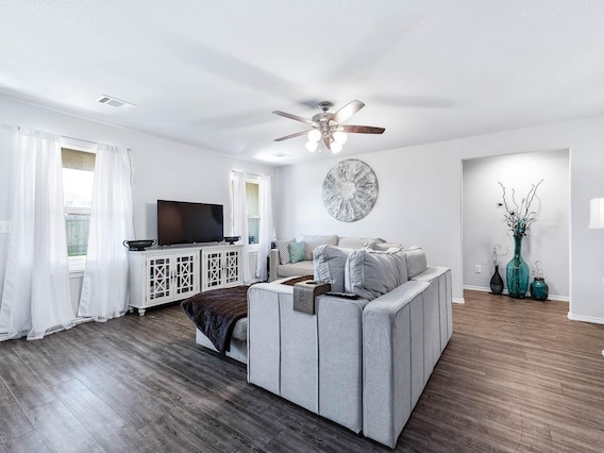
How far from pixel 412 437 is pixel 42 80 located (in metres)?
3.99

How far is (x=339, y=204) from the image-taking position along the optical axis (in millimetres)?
5326

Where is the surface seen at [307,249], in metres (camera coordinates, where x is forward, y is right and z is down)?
(5.21, 0.12, 0.42)

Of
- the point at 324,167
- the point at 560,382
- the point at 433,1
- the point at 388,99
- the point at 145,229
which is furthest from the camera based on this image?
the point at 324,167

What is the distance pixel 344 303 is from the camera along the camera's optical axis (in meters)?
1.59

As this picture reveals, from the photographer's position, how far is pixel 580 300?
3.31m

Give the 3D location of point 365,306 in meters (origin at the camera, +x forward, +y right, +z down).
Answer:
(1.56, 0.35, 0.44)

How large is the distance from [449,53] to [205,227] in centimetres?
395

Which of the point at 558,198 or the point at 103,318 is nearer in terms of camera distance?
the point at 103,318

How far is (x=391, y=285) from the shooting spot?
6.18 feet

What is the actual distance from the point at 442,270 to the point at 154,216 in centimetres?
393

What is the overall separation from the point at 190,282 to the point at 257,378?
2.60 m

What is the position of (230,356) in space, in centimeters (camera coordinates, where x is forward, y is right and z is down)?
(256, -63, 115)

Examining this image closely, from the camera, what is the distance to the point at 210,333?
2.49m

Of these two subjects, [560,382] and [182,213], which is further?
[182,213]

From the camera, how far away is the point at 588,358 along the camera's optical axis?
2362 millimetres

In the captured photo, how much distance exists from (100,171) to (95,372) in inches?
95.9

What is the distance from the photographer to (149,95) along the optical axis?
9.59 feet

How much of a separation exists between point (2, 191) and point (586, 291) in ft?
21.7

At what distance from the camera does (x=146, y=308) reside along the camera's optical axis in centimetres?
399

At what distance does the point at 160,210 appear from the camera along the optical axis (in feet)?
13.6

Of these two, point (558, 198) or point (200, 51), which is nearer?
point (200, 51)

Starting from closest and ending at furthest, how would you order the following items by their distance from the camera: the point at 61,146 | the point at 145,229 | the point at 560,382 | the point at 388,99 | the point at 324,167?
the point at 560,382
the point at 388,99
the point at 61,146
the point at 145,229
the point at 324,167
